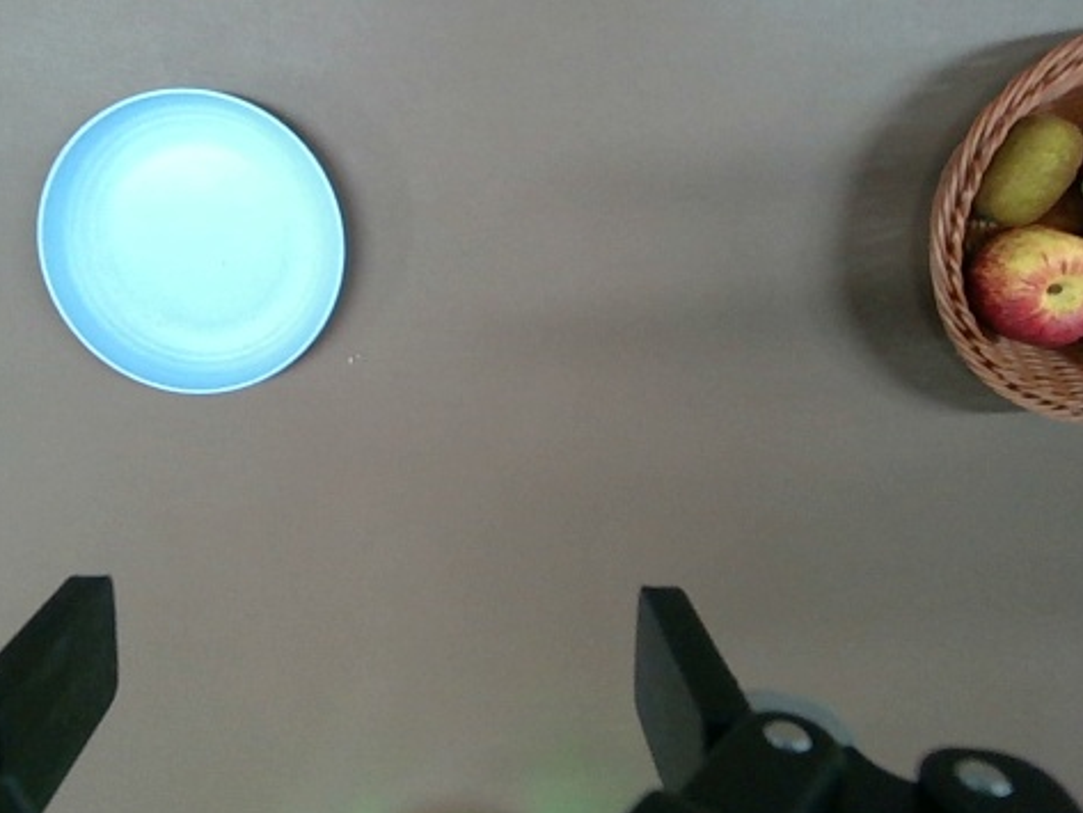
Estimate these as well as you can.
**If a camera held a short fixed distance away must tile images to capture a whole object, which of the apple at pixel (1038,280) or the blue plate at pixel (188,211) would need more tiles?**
the blue plate

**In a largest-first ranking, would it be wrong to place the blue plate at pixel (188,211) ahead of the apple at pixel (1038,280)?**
no

